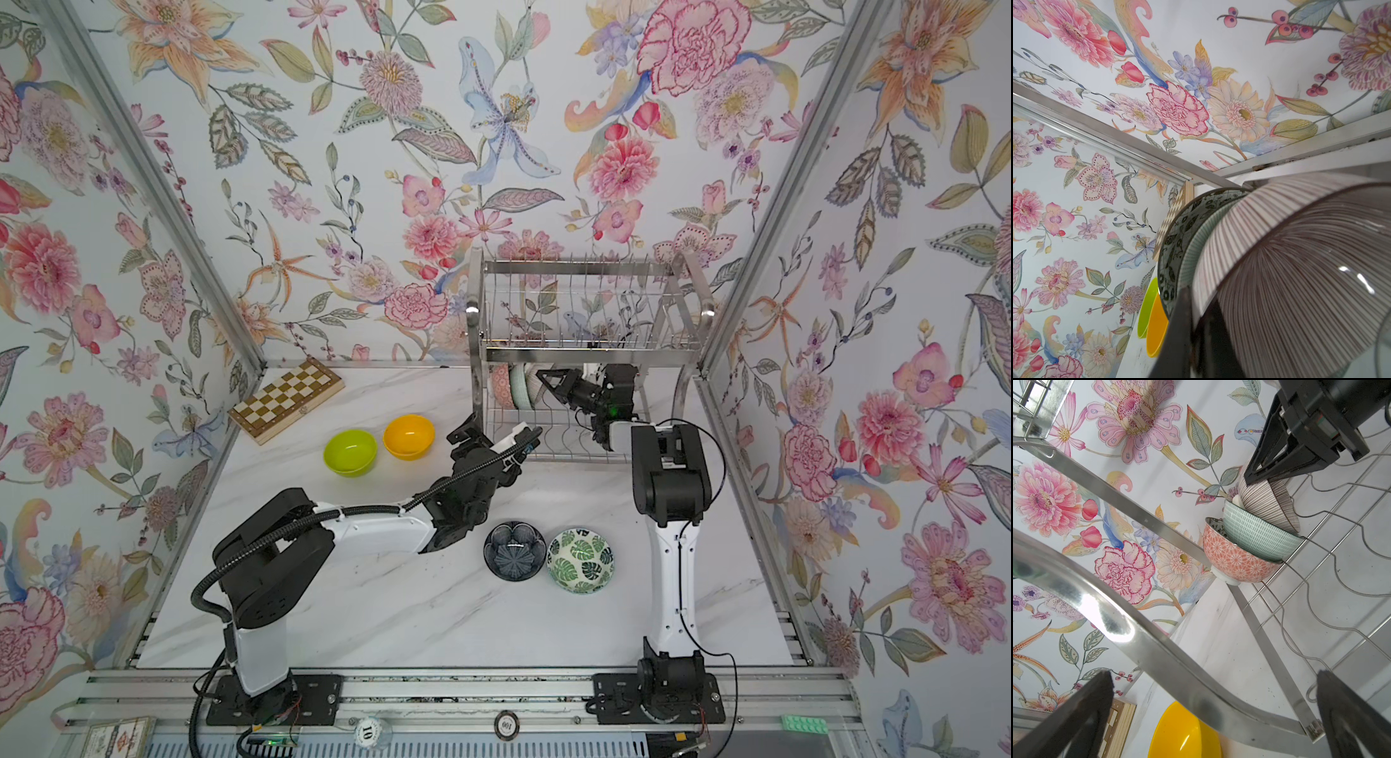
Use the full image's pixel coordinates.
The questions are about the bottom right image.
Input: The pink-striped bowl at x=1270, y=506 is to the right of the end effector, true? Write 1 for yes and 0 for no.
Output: 1
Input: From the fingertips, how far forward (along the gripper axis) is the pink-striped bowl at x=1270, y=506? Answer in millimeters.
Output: 173
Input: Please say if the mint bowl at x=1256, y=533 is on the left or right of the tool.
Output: right
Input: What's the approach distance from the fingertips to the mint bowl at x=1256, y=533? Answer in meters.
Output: 0.164
